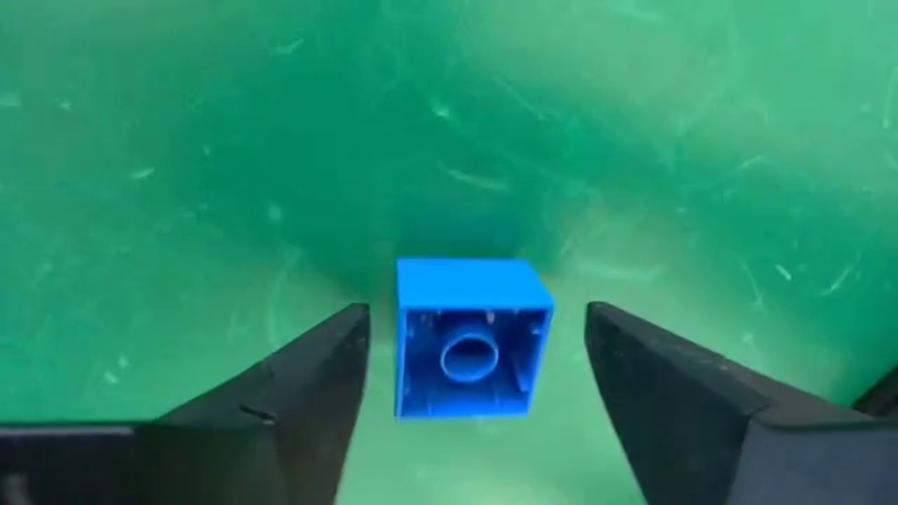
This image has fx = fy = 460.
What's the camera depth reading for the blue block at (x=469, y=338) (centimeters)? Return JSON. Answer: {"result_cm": 10.0}
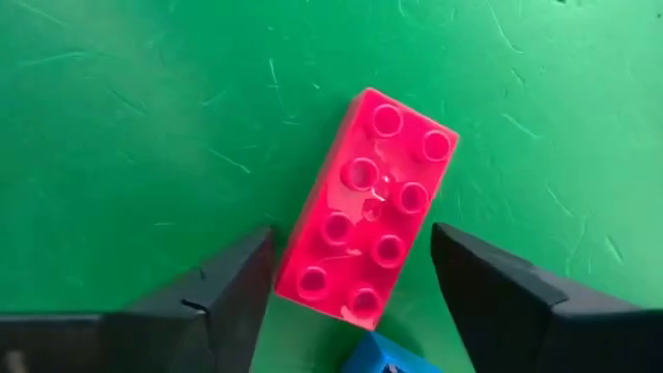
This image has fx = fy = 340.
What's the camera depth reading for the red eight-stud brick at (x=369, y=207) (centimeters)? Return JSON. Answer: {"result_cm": 8.9}
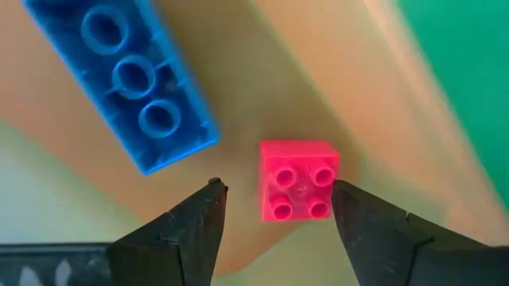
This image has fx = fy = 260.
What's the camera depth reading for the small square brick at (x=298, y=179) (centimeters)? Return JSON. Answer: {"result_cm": 11.0}
